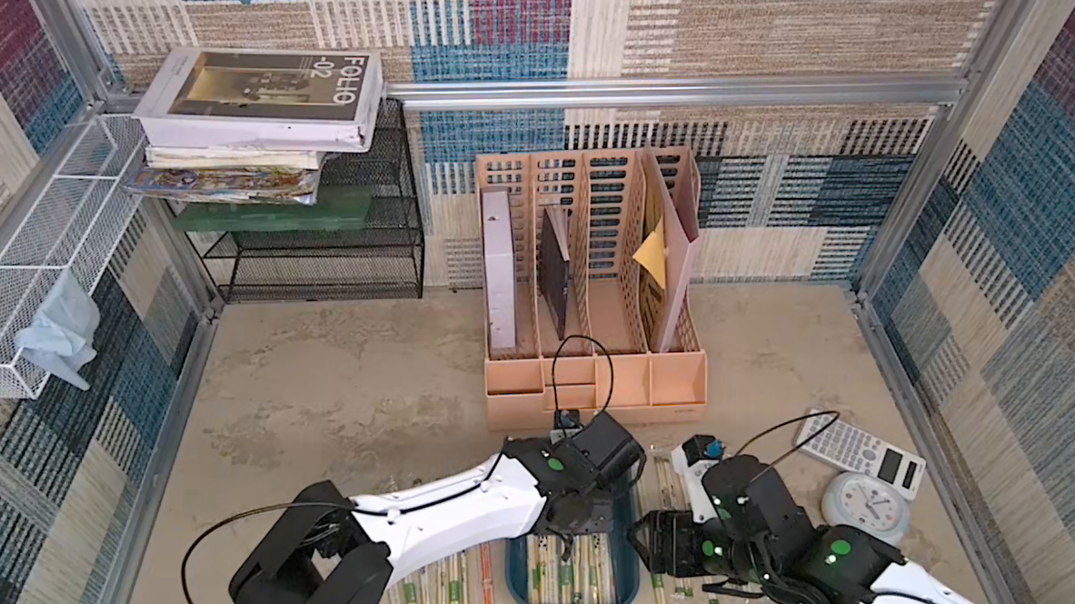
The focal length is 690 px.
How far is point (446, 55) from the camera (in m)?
0.94
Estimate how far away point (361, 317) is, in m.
1.22
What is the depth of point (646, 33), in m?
0.92
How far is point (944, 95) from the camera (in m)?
0.97
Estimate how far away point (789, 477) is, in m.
1.00
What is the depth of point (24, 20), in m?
0.83
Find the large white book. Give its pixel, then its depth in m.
(277, 99), 0.850 m
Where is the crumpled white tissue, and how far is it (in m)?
(58, 340), 0.673 m
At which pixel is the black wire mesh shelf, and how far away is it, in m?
(384, 261), 1.221 m
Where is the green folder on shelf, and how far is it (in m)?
(326, 214), 0.964 m
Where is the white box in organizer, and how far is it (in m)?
(497, 207), 1.076 m
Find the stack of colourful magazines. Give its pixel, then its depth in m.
(224, 175), 0.839 m
